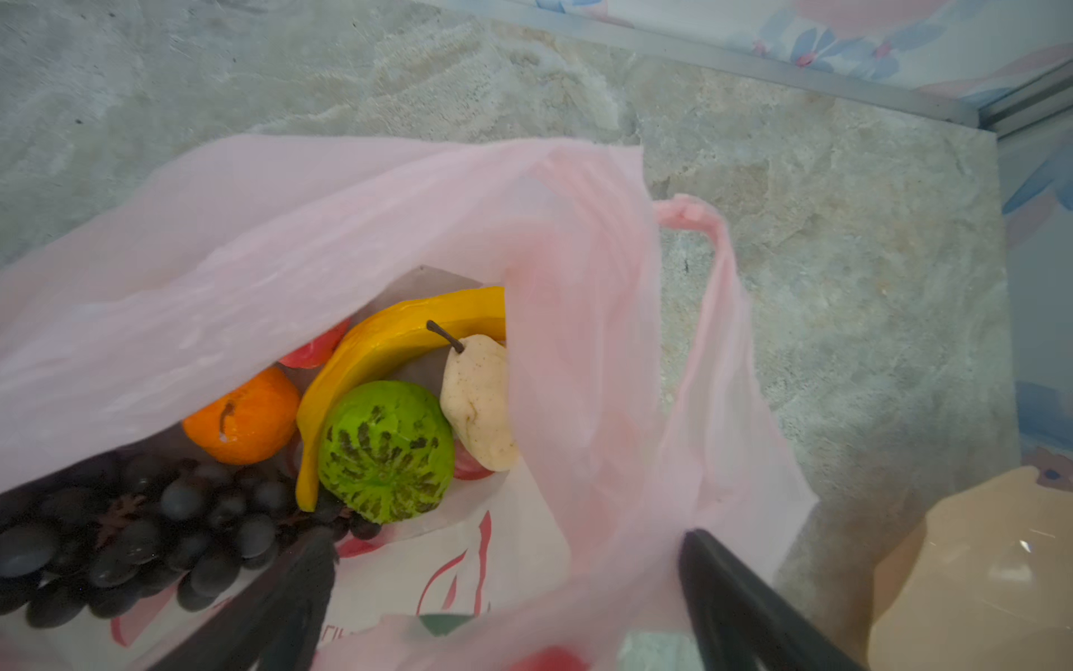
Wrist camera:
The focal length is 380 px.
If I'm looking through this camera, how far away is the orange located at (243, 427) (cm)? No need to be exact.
19 cm
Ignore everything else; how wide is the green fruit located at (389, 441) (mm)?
65 mm
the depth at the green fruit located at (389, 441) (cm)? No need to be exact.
18 cm
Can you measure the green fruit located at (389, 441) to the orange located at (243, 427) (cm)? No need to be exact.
8 cm
